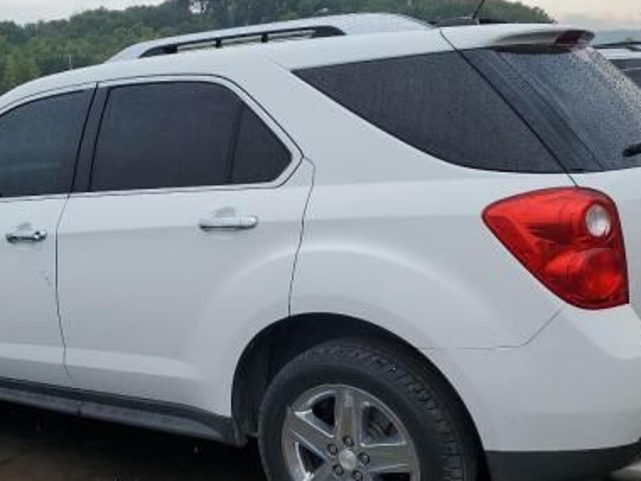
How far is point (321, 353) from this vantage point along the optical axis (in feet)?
9.26

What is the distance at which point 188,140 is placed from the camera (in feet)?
10.5

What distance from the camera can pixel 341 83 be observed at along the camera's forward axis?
295cm

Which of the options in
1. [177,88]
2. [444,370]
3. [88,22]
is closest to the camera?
[444,370]

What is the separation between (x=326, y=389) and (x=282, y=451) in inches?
12.5

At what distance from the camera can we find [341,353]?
9.13 feet

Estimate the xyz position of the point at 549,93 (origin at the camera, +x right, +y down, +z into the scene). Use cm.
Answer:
(72, -46, 278)

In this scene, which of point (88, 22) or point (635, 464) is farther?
point (88, 22)

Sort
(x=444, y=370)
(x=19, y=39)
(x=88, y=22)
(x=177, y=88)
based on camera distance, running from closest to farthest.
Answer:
(x=444, y=370), (x=177, y=88), (x=88, y=22), (x=19, y=39)

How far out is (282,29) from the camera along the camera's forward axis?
3.60 m

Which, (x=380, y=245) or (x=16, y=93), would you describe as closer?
(x=380, y=245)

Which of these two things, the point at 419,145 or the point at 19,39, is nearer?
the point at 419,145

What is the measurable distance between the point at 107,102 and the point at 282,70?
859 mm

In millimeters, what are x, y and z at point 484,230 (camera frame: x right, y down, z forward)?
(479, -28, 2551)

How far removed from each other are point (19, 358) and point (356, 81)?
1.94 meters

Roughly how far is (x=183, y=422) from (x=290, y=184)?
40.4 inches

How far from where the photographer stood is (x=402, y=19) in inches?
153

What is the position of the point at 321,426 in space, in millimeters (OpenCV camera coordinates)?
(2, 631, 2904)

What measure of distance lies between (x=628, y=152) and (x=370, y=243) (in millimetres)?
885

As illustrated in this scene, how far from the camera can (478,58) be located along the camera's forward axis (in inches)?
110

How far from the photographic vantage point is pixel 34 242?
3.52 meters

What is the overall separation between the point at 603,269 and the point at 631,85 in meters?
1.12

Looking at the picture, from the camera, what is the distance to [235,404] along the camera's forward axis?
3089mm
